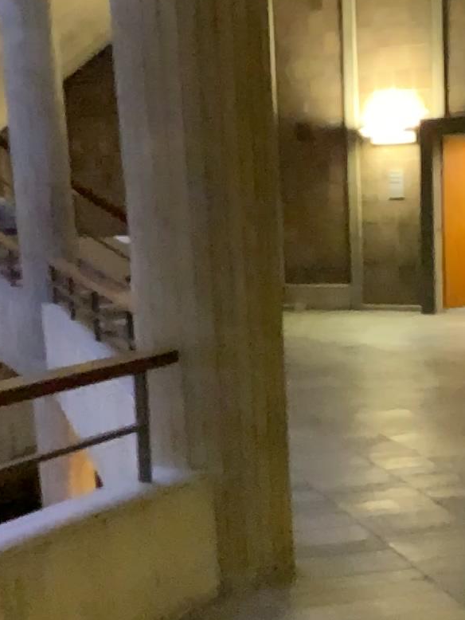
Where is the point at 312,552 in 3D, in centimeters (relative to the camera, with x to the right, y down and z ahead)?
(31, 94, 487)

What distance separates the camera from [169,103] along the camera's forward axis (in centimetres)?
440

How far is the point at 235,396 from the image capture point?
4.59 m

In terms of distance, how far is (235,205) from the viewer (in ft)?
14.9

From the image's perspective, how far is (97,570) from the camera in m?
3.97

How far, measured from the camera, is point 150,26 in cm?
440

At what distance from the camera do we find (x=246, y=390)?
462 centimetres

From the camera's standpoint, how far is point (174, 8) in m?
4.40

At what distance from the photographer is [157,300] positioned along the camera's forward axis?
445cm

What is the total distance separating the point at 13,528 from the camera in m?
3.73
